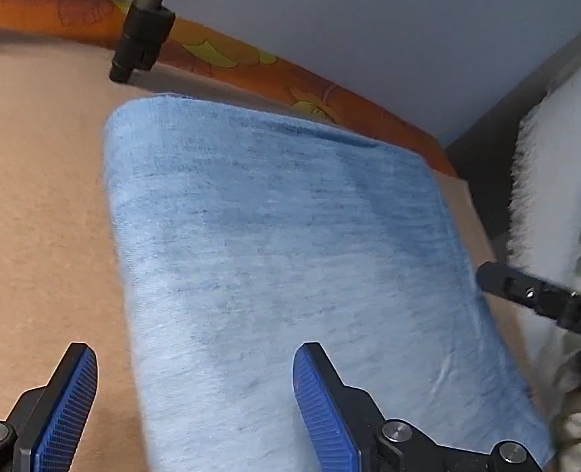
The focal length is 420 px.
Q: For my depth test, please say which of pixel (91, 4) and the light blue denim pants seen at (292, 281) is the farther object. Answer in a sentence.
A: Comparing how far pixel (91, 4) and the light blue denim pants seen at (292, 281) are from the camera, the farther is pixel (91, 4).
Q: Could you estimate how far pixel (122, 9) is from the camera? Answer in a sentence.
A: Pixel (122, 9) lies at roughly 24.2 centimetres from the camera.
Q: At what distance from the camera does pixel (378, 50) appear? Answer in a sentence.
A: The camera sees pixel (378, 50) at a depth of 35.6 centimetres.
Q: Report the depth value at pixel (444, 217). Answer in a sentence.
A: Pixel (444, 217) is at a depth of 25.9 centimetres.
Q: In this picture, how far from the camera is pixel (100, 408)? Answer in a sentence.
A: Relative to the camera, pixel (100, 408) sits at a depth of 11.7 centimetres.
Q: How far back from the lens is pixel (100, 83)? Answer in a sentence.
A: The camera is separated from pixel (100, 83) by 19.1 centimetres.
